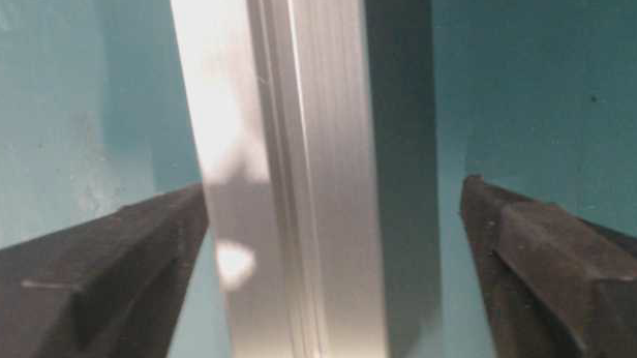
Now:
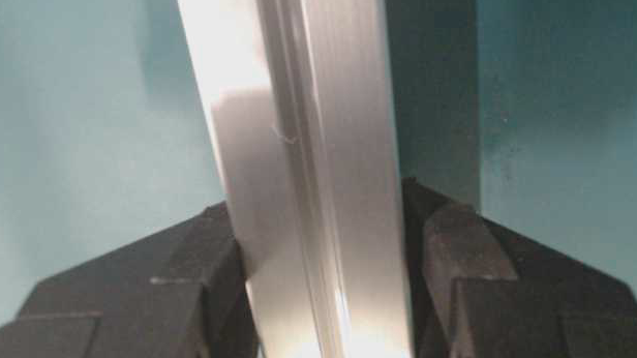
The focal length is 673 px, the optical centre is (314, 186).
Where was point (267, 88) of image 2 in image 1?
moved
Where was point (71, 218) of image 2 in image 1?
out of view
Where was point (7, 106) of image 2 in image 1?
out of view
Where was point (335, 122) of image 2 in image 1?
moved
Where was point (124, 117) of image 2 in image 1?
out of view
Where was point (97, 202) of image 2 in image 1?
out of view
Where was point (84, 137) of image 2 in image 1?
out of view
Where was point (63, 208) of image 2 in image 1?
out of view
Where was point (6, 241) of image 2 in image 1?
out of view
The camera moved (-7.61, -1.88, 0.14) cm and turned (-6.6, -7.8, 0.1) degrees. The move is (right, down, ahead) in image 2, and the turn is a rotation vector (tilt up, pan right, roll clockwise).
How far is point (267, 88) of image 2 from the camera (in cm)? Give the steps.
Same point in image 1: it moved, so can't triangulate
Depth: about 10.3 cm
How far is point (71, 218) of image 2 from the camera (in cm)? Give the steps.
Same point in image 1: out of view, so can't triangulate
Depth: about 17.8 cm
